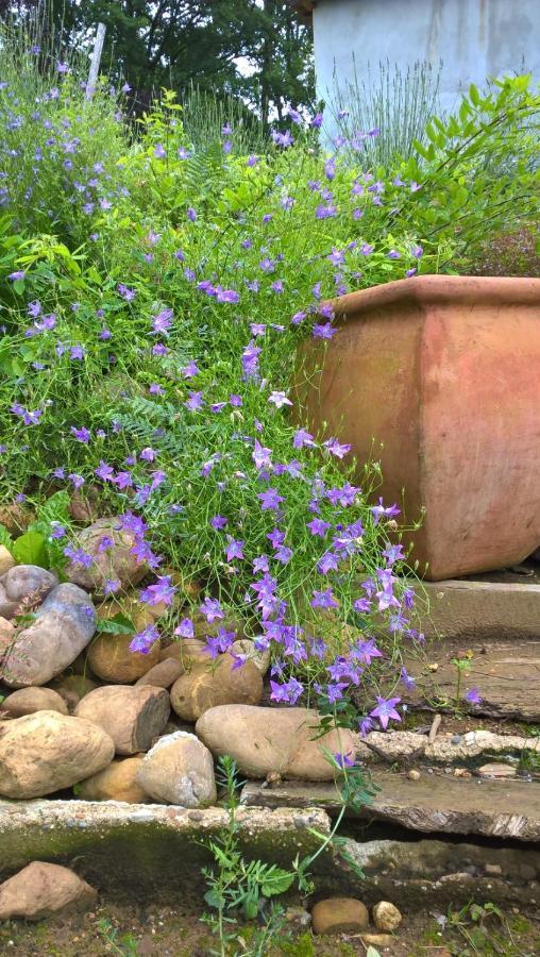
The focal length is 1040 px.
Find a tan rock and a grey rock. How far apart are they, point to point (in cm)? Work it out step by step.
Tan rock: at (273, 740), depth ≈ 129.6 cm
Grey rock: at (179, 772), depth ≈ 124.9 cm
Offset in the image plane ≈ 11.6 cm
Depth offset = 129.6 - 124.9 = 4.7 cm
Total distance = √(offset in the image plane² + depth offset²) = √(11.6² + 4.7²) = 12.5 cm
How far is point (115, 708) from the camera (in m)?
1.338
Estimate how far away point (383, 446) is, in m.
1.564
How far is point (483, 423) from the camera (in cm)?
153.7
